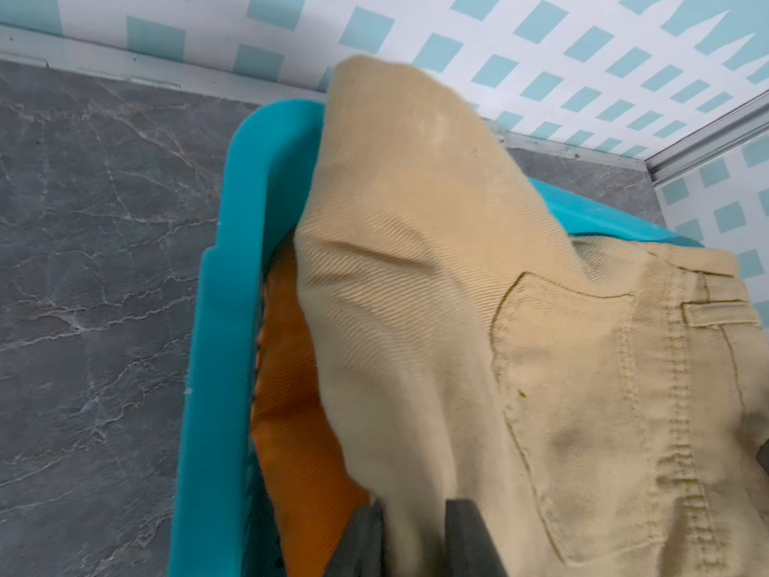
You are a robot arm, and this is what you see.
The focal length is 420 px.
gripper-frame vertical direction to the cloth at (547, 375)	Down
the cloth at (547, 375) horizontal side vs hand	Right
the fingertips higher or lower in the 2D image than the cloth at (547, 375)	Lower
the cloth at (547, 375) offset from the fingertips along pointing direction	9.0 cm
